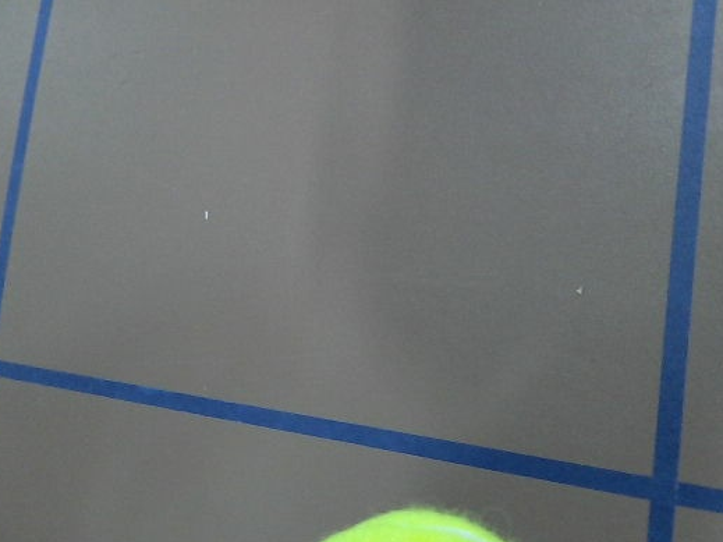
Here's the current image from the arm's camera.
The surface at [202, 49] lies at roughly 38.9 cm from the camera.
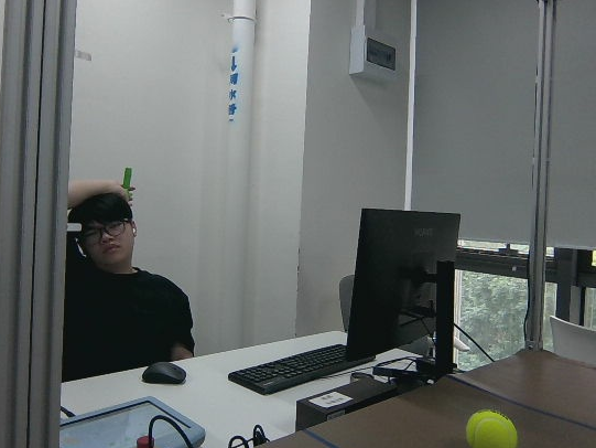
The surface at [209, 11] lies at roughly 272.1 cm from the camera.
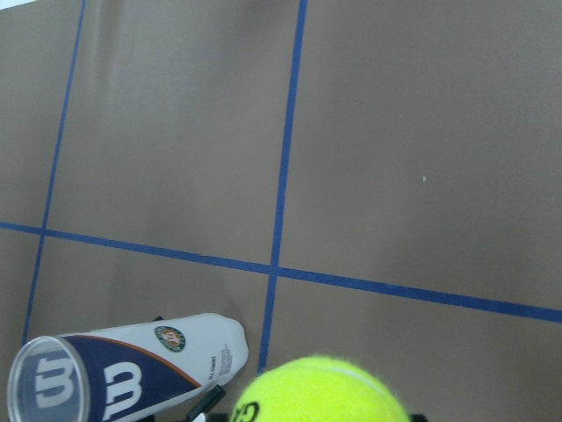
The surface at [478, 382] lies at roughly 34.1 cm from the camera.
